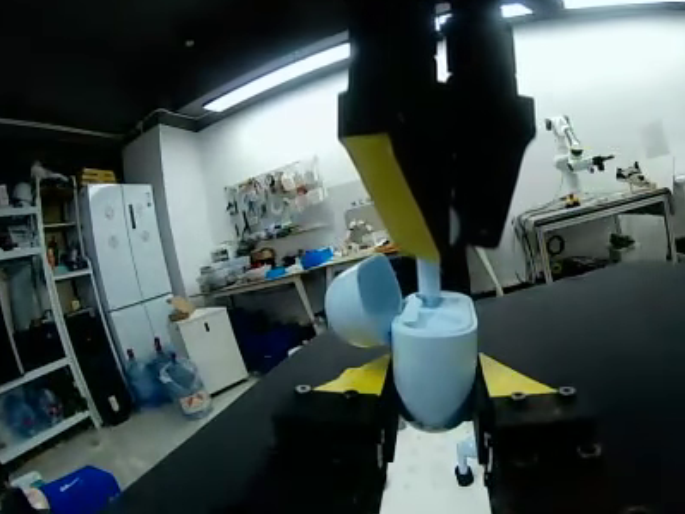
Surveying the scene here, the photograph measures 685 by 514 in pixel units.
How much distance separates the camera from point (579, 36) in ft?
7.341

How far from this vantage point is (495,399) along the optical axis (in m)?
0.076

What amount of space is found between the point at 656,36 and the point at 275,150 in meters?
3.951

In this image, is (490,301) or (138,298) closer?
(490,301)

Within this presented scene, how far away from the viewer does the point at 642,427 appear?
6.55 inches

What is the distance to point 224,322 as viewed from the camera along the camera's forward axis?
2775mm

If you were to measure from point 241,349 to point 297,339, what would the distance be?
52.0 cm

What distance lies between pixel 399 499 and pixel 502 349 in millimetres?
258

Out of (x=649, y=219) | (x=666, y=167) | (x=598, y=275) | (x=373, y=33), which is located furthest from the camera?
(x=649, y=219)

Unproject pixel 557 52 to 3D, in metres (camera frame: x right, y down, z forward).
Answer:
(1.757, -1.774, 2.346)

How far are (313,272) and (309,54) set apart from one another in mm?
1868

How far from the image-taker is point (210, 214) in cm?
392.2

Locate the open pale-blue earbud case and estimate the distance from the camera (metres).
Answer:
(433, 358), 0.092 metres

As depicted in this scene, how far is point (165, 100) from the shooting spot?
3.556 m

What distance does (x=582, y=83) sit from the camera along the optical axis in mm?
2291

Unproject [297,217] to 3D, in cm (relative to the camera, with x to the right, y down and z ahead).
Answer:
(-43.6, -36.8, 347.0)

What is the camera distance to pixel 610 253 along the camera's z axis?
7.312 feet

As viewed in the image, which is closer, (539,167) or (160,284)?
(539,167)
